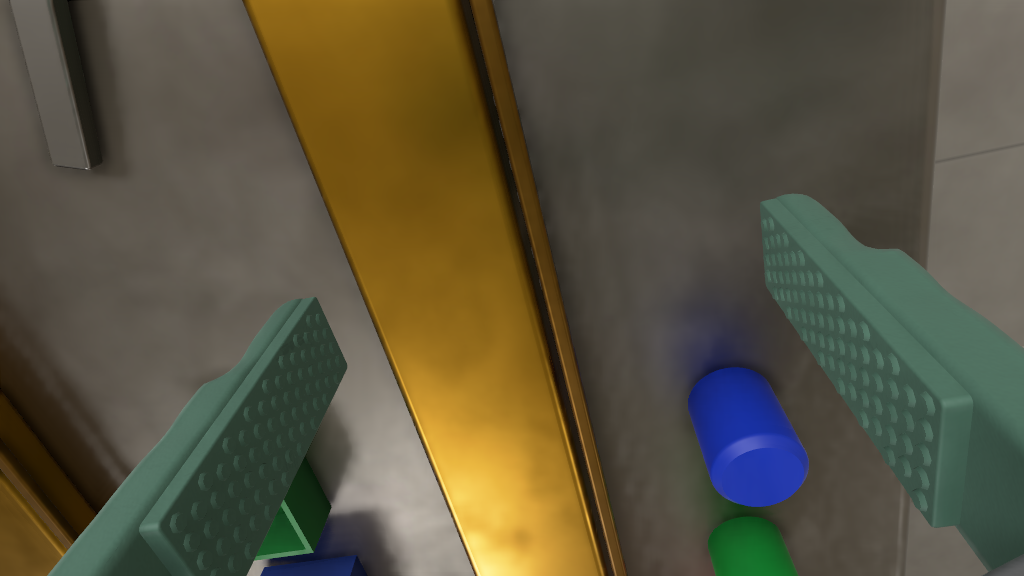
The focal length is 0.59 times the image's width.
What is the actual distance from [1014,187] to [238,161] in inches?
52.01

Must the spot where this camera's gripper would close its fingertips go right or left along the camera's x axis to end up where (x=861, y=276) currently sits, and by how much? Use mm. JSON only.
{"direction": "right", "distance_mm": 50}

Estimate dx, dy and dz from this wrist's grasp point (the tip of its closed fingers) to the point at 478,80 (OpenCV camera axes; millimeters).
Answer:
(-17, -71, 60)

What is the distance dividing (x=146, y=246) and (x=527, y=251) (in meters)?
0.171

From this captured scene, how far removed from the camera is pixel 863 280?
96 mm

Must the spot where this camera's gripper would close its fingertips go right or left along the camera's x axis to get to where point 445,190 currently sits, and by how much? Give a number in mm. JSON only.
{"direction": "left", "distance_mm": 30}

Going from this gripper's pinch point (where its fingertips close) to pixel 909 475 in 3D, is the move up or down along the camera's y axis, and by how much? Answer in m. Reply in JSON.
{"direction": "down", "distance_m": 0.025}

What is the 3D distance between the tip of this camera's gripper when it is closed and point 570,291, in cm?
12.7

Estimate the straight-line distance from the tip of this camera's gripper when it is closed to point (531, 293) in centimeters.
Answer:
9.6

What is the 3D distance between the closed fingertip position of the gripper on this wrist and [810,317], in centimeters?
6.0

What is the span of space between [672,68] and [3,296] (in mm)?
316

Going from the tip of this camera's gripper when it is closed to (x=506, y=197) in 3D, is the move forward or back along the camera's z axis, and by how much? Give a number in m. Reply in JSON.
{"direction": "forward", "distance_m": 0.078}

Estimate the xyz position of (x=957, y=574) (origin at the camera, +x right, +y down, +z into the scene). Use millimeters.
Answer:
(1138, 732, 1559)

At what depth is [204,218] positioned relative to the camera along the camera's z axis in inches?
10.35

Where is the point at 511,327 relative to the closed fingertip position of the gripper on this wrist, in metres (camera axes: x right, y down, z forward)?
(-0.006, 0.015, 0.102)

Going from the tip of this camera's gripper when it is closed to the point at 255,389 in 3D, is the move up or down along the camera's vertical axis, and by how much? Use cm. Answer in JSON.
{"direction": "down", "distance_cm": 1.9}

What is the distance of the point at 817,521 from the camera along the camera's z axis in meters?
0.329

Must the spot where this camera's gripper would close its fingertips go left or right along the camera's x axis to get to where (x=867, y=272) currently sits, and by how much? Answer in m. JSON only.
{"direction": "right", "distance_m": 0.051}

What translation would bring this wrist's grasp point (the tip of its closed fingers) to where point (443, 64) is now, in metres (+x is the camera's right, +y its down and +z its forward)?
(-0.028, -0.075, 0.056)

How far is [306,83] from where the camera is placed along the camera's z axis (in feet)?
0.680
